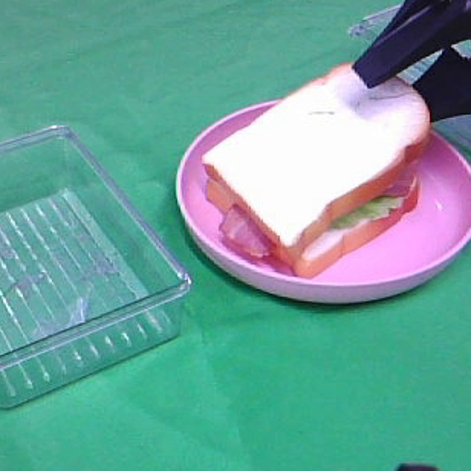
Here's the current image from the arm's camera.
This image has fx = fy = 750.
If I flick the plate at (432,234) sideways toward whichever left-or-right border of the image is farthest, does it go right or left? Left.
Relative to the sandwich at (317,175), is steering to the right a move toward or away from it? Toward.
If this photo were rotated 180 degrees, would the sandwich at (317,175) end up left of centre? Yes.
